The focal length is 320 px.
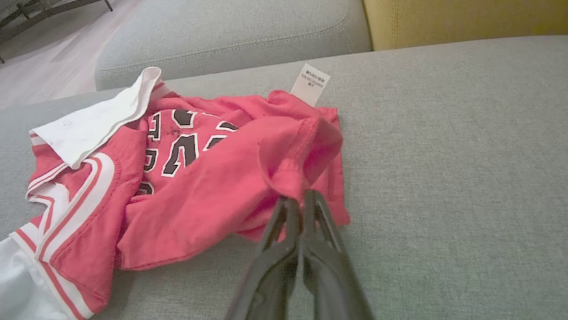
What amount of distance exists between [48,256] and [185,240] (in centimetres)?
12.6

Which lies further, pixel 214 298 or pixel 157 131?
pixel 157 131

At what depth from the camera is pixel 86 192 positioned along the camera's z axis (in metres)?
0.249

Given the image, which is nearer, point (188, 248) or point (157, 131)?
point (188, 248)

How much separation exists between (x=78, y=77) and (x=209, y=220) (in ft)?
5.547

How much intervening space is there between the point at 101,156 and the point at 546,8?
592 millimetres

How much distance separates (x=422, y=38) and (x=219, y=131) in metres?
0.392

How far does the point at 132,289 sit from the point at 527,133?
0.329 metres

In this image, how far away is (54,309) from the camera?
224 mm

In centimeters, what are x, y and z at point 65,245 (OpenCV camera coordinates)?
(-15.1, 5.9, 22.2)

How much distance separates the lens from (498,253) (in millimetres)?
191

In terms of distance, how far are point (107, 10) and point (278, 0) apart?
207.0 centimetres

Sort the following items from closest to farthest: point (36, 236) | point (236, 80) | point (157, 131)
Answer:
point (36, 236)
point (157, 131)
point (236, 80)

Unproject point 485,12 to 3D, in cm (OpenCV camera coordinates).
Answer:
(28.6, -21.0, 44.6)

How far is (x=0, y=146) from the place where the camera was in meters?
0.437

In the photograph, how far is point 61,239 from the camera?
226 millimetres

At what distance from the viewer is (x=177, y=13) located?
68.5cm

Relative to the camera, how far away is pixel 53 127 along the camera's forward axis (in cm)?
35.4

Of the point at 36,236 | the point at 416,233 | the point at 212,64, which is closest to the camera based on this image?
the point at 416,233

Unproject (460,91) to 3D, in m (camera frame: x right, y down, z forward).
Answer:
(0.171, -0.066, 0.305)

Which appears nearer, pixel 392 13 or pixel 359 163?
pixel 359 163

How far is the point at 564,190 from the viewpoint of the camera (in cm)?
21.0

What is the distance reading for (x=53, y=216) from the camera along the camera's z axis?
0.837ft
